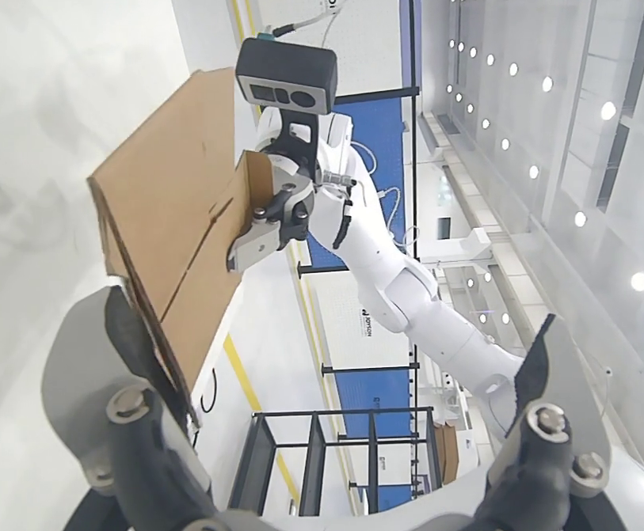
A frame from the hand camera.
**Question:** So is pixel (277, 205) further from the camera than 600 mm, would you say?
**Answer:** no

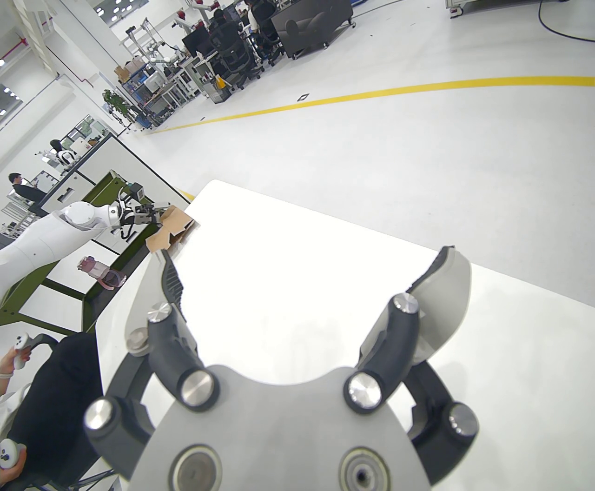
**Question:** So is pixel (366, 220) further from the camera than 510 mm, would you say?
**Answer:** yes

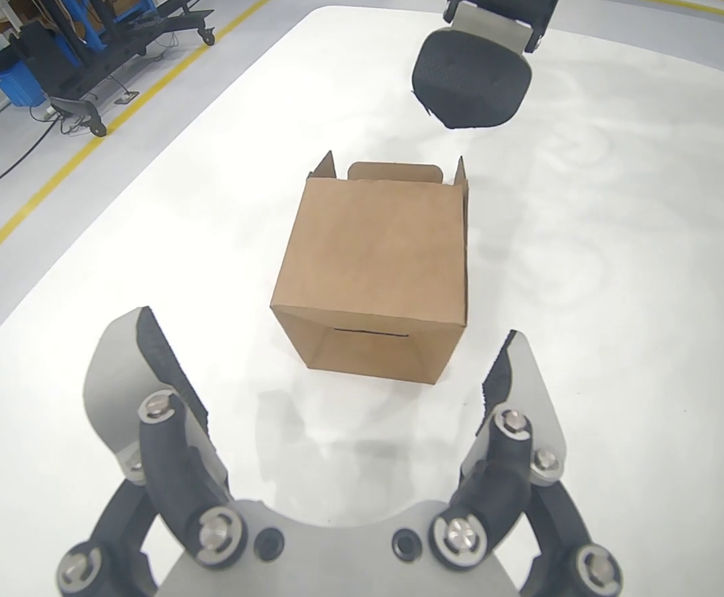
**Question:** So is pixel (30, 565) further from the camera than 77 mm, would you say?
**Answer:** yes

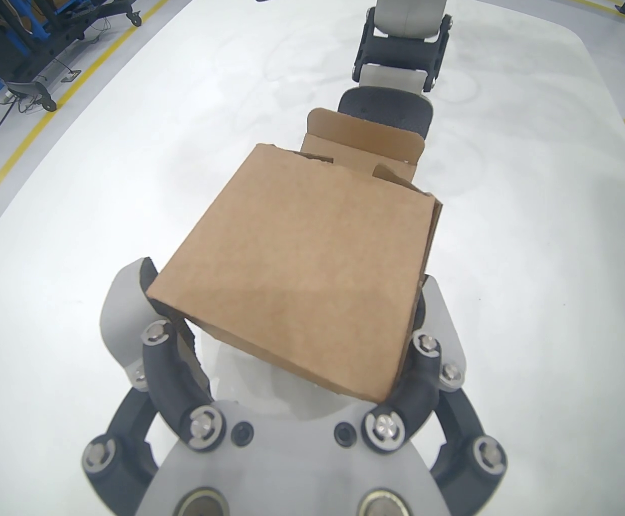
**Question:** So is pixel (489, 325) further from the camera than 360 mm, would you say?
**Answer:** no

